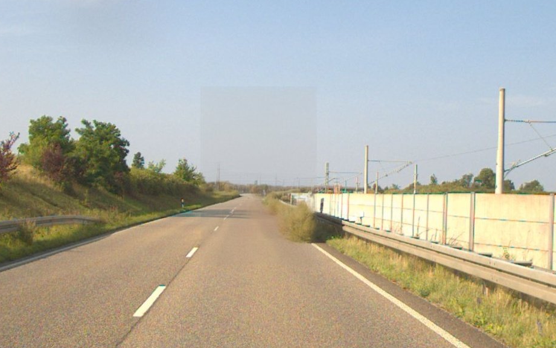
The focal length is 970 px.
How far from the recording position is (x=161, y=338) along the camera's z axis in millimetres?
10524

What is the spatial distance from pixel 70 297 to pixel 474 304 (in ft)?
19.8

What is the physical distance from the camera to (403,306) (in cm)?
1353

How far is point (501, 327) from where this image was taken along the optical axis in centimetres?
1081

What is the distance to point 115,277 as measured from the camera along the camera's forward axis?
18.6 m

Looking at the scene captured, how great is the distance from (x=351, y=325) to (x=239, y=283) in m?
5.78

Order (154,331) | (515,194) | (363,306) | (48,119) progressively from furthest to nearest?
(48,119) > (515,194) > (363,306) > (154,331)

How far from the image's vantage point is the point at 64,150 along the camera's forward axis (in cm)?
6405

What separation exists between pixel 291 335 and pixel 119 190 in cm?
7023

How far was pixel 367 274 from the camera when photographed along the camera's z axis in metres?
19.2

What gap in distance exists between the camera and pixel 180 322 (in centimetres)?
1181

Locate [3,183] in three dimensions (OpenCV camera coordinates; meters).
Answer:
(-12.48, 0.42, 44.21)

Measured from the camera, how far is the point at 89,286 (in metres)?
16.5

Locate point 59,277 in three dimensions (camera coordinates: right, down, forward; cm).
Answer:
(-408, 184, 1813)

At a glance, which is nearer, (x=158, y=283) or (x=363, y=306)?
(x=363, y=306)

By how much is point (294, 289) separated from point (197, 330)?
5166 mm

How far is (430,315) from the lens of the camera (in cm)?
1271

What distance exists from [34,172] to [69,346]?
51534mm

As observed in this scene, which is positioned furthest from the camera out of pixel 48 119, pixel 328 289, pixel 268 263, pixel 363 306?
pixel 48 119

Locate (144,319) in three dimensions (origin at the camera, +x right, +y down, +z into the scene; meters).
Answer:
(-1.65, 1.72, 12.03)

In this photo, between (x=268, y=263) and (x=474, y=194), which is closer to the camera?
(x=268, y=263)

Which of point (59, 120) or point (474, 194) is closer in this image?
point (474, 194)

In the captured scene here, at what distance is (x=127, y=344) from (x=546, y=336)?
168 inches
